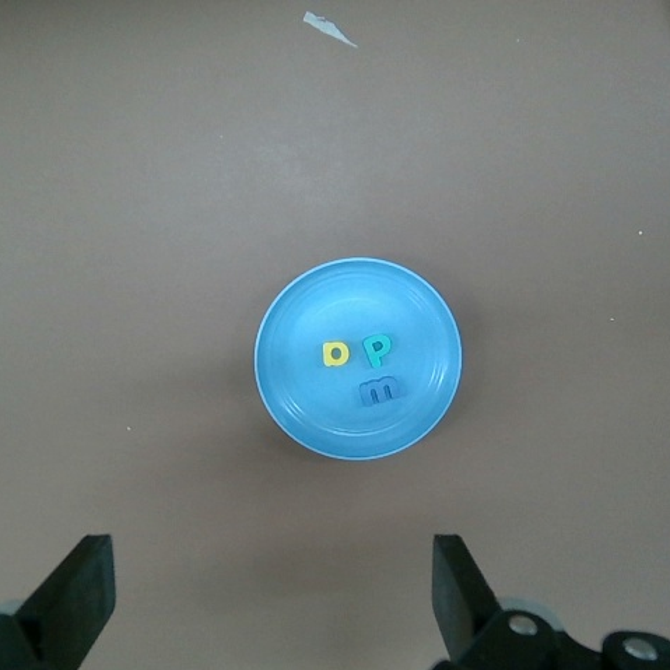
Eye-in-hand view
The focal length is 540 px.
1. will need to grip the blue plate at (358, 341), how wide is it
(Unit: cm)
19.6 centimeters
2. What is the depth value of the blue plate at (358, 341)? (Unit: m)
0.531 meters
